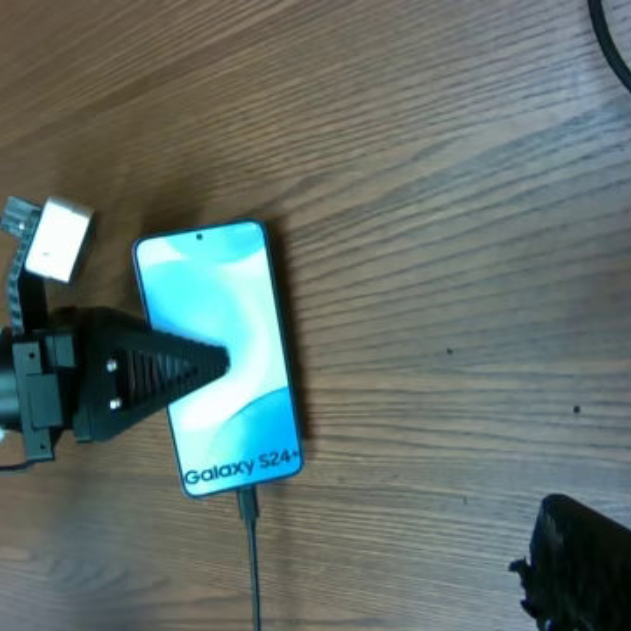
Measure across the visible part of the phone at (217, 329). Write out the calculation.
Real span: about 15.6 cm
Edges: (196, 230), (250, 483)
Span in the image = sqrt((250 - 196)^2 + (483 - 230)^2) = 259 px
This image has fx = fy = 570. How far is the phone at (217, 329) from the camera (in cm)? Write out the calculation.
Depth = focal length * real span / span in the image = 570 * 15.6 / 259 = 34.3 cm
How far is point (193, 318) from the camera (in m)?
0.334
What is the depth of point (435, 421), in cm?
32.0
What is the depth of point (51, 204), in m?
0.282
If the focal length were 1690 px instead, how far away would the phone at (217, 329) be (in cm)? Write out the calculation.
Depth = focal length * real span / span in the image = 1690 * 15.6 / 259 = 101.8 cm
